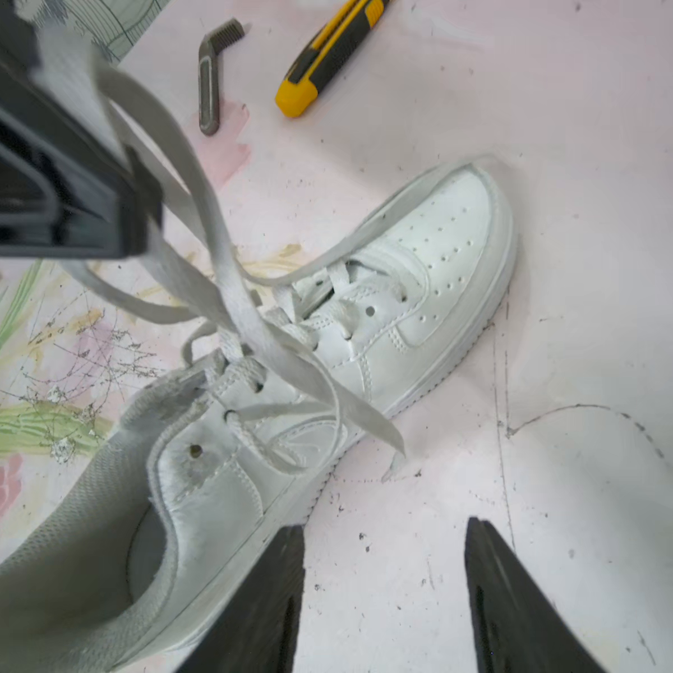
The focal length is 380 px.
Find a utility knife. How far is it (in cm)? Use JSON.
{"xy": [326, 57], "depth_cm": 30.3}
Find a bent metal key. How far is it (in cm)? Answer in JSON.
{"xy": [211, 75], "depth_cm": 36.7}
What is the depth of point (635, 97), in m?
0.220
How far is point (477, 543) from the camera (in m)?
0.087
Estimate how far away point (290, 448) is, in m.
0.147
